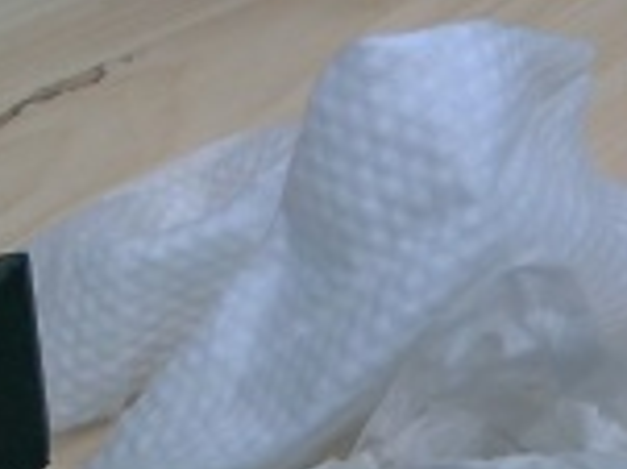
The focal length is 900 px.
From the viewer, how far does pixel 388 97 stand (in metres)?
0.12

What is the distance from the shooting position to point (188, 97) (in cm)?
20.8

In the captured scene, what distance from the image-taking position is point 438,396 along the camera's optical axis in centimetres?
12.9

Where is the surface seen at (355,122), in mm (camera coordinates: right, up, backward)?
(6, 15, -119)

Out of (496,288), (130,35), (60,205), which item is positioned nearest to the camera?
(496,288)

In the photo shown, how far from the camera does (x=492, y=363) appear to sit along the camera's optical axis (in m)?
0.12

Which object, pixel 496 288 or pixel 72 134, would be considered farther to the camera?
pixel 72 134

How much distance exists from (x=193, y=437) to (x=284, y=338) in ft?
0.06

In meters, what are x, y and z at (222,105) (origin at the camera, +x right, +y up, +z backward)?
(-0.020, 0.029, -0.206)

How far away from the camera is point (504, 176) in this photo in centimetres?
11.8

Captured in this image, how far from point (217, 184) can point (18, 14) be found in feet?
0.28

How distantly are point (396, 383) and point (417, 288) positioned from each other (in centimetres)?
1.5

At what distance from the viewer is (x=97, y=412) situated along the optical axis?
16.0cm

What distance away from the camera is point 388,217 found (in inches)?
4.68

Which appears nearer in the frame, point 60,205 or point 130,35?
point 60,205

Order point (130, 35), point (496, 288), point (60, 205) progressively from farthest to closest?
point (130, 35)
point (60, 205)
point (496, 288)

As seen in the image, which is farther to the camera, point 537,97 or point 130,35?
point 130,35

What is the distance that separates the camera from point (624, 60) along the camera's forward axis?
20.7 centimetres

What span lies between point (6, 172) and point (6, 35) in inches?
1.80

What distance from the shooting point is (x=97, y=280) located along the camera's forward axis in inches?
6.38

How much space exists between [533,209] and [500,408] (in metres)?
0.03

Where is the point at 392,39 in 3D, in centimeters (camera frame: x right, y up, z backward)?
(1.1, 2.6, -11.8)

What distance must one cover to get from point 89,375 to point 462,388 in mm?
68
